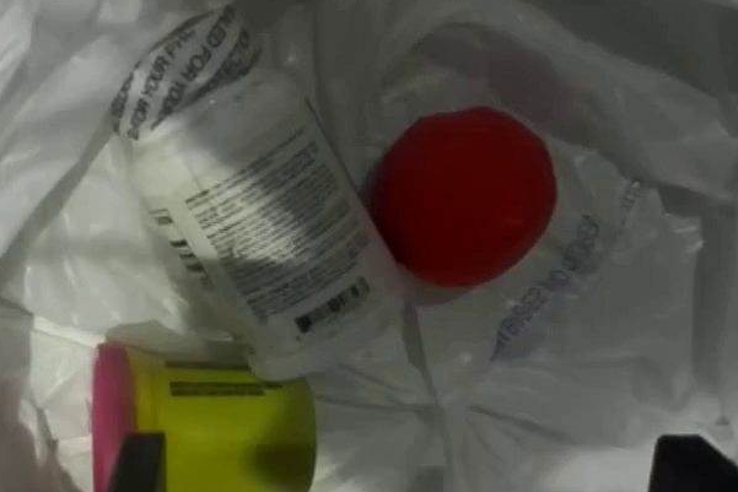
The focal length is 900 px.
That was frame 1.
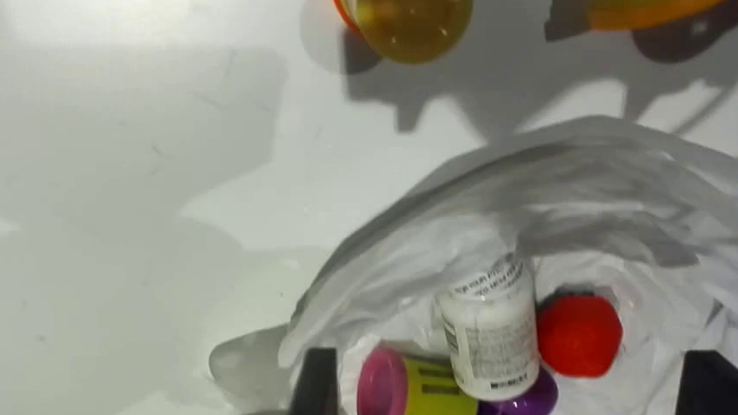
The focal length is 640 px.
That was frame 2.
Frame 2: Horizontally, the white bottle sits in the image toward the right.
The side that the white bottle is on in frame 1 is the left.
